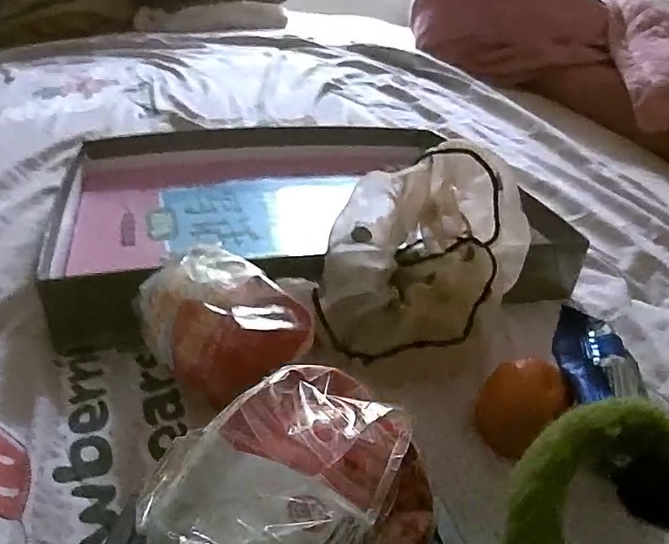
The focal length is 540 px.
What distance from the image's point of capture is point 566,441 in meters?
0.129

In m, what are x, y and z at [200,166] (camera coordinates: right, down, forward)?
(-0.105, -0.087, 0.422)

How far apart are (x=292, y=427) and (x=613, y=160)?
718 mm

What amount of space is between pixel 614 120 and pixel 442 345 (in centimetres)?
80.7

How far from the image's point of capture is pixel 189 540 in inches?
2.85

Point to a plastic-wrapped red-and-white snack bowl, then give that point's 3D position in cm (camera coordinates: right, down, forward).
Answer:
(290, 518), at (-0.6, 3.7, 7.5)

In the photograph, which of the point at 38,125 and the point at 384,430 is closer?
the point at 384,430

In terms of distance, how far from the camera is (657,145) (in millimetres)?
749

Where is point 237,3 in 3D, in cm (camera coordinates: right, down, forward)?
(-22.3, -68.0, 122.5)

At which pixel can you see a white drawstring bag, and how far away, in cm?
[422,255], 24.1 cm

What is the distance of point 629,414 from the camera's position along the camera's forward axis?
0.426 ft

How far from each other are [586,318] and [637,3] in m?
1.050

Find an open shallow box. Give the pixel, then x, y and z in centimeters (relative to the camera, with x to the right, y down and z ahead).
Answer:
(89, 300), at (-10.7, 1.0, 22.2)

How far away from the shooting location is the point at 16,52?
837 millimetres

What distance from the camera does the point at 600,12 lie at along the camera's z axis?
89.0cm

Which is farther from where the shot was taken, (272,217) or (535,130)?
(535,130)

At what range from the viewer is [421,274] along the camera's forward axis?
241 millimetres

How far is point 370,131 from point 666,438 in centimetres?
39.0

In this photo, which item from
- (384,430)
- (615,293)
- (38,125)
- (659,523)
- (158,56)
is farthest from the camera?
(158,56)

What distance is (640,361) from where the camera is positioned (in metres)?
0.262

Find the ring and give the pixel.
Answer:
[563,457]
